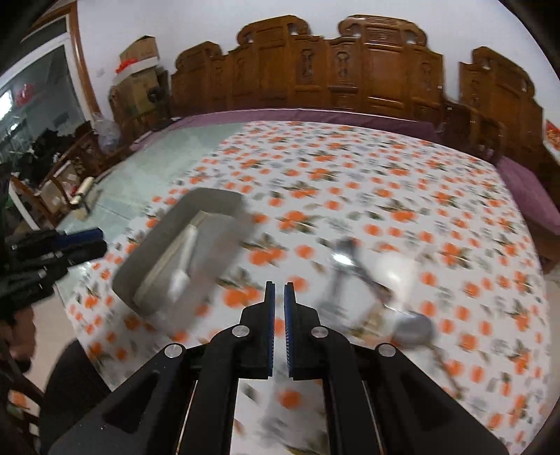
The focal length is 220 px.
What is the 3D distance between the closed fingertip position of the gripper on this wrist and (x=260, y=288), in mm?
129

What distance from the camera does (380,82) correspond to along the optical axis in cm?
87.2

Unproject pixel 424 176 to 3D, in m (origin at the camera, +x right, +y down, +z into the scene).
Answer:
(0.308, -0.126, 0.366)

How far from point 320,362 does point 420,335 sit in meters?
0.149

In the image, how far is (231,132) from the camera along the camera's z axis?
2.143 feet

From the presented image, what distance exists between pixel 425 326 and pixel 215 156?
1.866 ft

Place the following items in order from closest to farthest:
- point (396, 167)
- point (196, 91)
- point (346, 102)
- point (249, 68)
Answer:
point (396, 167)
point (346, 102)
point (249, 68)
point (196, 91)

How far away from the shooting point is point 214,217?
0.351 metres

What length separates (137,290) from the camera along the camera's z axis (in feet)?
0.858

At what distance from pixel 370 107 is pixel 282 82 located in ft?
1.883

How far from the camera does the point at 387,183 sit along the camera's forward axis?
0.361m

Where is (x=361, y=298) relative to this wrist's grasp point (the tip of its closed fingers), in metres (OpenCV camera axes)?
(0.093, 0.034, 0.097)

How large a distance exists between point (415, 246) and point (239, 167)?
0.388 metres

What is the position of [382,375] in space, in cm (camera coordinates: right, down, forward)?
(3.5, 4.6, 5.5)

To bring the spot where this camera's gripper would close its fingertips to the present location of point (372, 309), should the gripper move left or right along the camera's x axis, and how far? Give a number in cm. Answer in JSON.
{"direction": "right", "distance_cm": 10.3}

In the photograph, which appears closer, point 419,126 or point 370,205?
point 370,205

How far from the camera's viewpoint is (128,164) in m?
0.689

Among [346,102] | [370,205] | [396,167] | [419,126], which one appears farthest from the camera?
[346,102]

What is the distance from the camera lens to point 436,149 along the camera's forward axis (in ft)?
1.484

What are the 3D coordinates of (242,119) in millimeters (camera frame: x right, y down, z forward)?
(-212, -691, 1132)

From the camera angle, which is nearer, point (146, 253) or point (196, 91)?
point (146, 253)

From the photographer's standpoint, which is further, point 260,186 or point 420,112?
point 420,112

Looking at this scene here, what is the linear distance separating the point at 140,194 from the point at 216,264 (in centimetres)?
40.0

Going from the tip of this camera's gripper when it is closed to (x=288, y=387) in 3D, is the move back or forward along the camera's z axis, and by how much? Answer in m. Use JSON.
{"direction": "forward", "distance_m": 0.043}

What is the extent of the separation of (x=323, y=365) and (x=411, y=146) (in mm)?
598

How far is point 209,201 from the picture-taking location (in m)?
0.344

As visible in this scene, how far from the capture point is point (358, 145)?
0.480 meters
